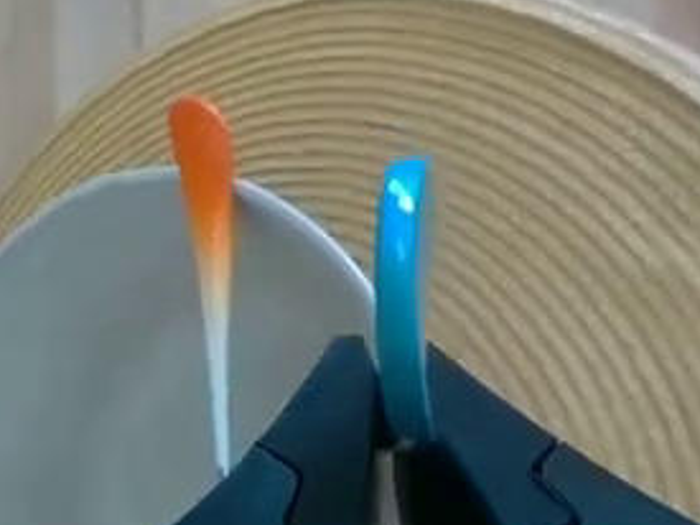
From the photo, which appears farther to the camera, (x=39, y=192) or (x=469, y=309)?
(x=39, y=192)

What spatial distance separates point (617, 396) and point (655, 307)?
0.077 ft

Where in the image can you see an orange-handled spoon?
[207,248]

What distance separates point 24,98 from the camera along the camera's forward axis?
339mm

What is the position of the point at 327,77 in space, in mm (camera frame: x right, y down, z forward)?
(-8, -59, 265)

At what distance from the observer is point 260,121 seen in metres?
0.274

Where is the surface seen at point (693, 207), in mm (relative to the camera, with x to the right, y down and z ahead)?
(83, -13, 204)

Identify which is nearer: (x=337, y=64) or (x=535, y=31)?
(x=535, y=31)

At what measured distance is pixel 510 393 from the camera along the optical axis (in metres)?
0.217

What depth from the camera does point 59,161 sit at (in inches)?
12.46

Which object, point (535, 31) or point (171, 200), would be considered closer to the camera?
point (171, 200)

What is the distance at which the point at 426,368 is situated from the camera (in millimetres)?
95

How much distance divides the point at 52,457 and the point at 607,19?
0.208 meters

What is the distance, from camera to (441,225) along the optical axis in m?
0.235

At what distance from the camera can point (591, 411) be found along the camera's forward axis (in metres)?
0.207

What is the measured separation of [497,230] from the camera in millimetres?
227

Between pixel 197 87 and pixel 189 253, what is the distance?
86 millimetres
